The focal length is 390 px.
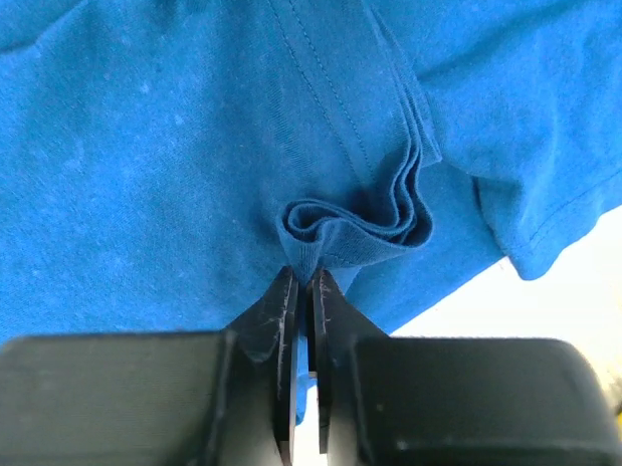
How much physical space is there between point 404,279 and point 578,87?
4.43 inches

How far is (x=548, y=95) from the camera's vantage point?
0.526ft

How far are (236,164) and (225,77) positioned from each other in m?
0.027

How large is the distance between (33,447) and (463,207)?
0.176 meters

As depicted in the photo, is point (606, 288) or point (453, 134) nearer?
point (453, 134)

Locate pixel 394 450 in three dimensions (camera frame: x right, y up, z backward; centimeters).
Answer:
(0.7, -1.8, -3.2)

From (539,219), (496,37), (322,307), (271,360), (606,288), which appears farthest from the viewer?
(606,288)

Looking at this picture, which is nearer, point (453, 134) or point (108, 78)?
point (108, 78)

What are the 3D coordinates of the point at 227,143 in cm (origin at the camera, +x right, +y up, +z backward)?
(-2.7, 2.9, -12.5)

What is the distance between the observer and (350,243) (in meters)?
0.134

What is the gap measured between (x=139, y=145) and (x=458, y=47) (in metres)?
0.119

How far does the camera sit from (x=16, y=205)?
0.125 meters

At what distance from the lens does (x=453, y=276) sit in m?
0.190

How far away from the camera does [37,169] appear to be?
4.90 inches

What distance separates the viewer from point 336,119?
129 mm

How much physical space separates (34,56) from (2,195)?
0.044 m

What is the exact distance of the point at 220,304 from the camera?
14.4cm

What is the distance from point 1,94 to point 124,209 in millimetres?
49

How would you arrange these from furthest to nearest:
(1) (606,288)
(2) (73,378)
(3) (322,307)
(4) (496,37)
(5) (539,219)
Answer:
(1) (606,288) → (5) (539,219) → (4) (496,37) → (3) (322,307) → (2) (73,378)

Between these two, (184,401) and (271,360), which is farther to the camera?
(271,360)

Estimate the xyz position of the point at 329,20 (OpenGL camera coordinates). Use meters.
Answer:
(0.005, 0.064, -0.118)

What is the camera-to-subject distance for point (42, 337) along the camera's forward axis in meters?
0.035

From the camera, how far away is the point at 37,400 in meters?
0.031
